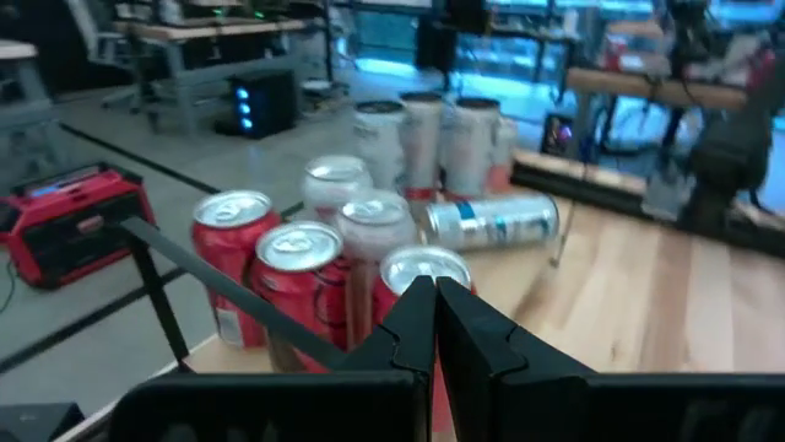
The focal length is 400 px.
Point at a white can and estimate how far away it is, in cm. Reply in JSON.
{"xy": [377, 114], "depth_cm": 39.7}
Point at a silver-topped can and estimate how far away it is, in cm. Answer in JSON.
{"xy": [513, 220], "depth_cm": 45.8}
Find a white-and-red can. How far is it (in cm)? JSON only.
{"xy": [236, 216], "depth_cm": 28.7}
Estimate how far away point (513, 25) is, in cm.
422.8
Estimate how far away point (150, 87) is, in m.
3.487
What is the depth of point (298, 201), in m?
2.398
